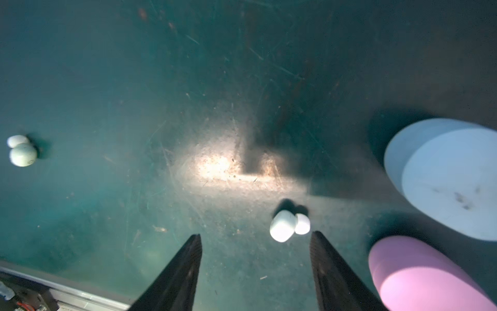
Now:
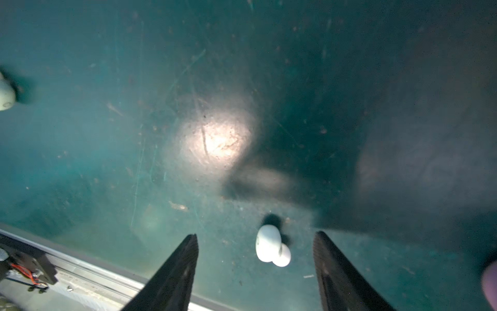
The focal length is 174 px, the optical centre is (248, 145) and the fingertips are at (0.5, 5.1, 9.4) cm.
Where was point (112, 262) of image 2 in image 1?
[110, 289]
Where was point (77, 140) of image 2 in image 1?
[82, 183]
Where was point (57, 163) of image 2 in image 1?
[65, 203]
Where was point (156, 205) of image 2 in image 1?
[143, 230]
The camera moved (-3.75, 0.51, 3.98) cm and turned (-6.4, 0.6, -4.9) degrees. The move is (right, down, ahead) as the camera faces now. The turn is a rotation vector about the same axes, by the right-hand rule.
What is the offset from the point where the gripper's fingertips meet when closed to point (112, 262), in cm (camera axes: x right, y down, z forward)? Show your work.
Match in image 1: (110, 289)
Lens distortion: small, but non-square pixels can throw off triangulation
Depth ≈ 20.3 cm
Right of the camera ≈ -16.0 cm
Down from the camera ≈ 12.7 cm
From the fingertips = (right, down, depth) - fingertips = (-16.0, 12.7, 20.3) - (0.5, 5.1, 9.4) = (-16.5, 7.6, 10.9) cm
Between the fingers? no
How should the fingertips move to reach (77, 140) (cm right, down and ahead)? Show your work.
Match in image 1: (82, 183)
Lens distortion: small
Without the rotation = (82, 183) rotated by (6.4, -0.6, 4.9) degrees = (79, 149)
Shift in y = 149 - 140 = 9 px, too small to triangulate
Depth ≈ 13.0 cm
Right of the camera = (x - centre x) × depth / focal length = (77 - 248) × 13.0 / 174 = -12.8 cm
Down from the camera = (y - centre y) × depth / focal length = (140 - 145) × 13.0 / 174 = -0.4 cm
From the fingertips = (right, down, depth) - fingertips = (-12.8, -0.4, 13.0) - (0.5, 5.1, 9.4) = (-13.3, -5.5, 3.6) cm
Between the fingers? no
